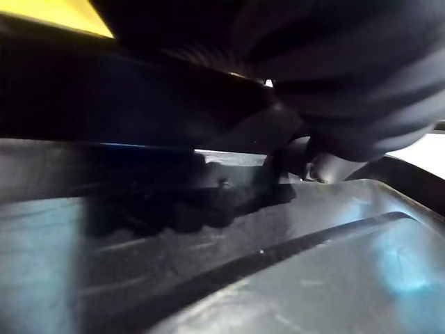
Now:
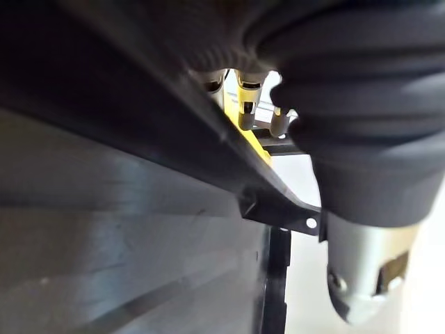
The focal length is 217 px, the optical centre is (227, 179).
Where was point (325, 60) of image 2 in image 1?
on the gripper
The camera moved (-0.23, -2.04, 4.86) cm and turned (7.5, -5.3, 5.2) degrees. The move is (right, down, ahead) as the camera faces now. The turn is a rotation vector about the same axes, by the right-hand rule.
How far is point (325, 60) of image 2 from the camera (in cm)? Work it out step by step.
Same point in image 1: it moves with the camera, so can't triangulate
Depth ≈ 4.5 cm
